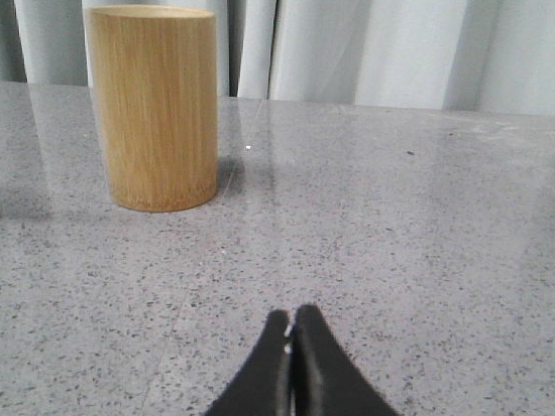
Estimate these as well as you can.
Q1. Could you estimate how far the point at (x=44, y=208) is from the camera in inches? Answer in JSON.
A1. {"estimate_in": 13.8}

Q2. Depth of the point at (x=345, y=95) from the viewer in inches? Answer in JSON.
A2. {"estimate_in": 27.7}

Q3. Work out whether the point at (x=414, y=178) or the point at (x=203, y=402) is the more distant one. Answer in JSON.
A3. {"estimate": "point at (x=414, y=178)"}

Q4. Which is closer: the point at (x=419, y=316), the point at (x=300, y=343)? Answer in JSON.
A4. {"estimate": "point at (x=300, y=343)"}

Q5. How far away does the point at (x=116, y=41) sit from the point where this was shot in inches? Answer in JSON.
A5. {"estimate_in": 11.9}

